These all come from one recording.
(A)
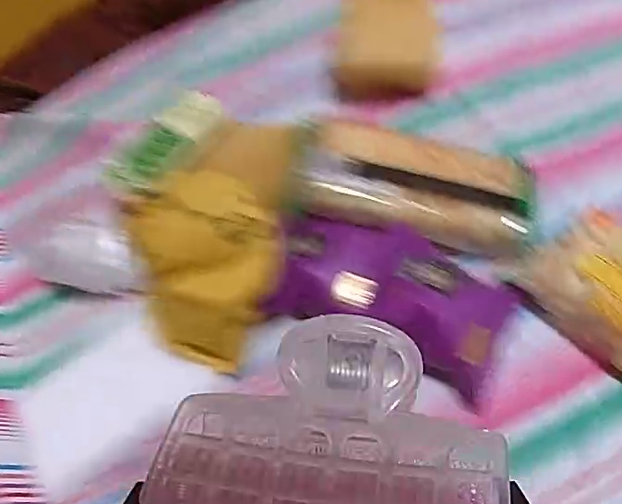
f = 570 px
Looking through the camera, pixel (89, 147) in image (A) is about 412 mm away.
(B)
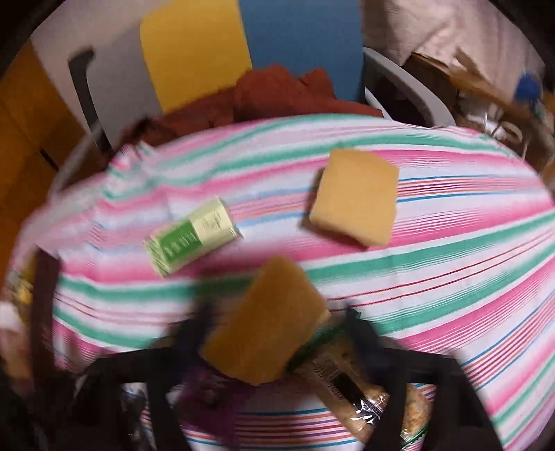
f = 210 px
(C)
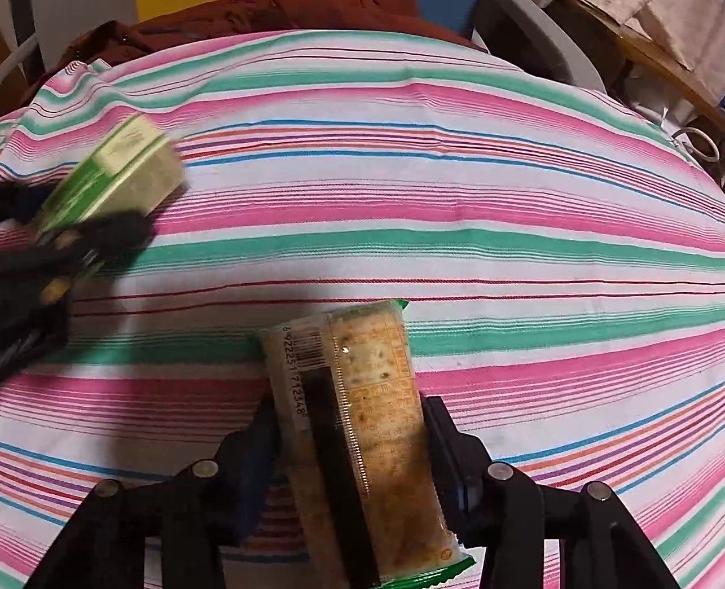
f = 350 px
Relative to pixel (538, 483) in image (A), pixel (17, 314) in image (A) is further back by 135 mm.
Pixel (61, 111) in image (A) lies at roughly 457 mm from the camera.
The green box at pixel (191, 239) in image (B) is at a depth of 147 mm.
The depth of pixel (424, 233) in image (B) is 153 mm.
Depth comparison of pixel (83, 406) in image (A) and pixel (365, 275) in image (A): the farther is pixel (83, 406) in image (A).
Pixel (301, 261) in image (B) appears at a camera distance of 162 mm.
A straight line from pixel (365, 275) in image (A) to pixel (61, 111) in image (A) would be 350 mm long.
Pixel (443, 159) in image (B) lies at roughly 180 mm from the camera.
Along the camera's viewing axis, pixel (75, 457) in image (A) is 267 mm out.
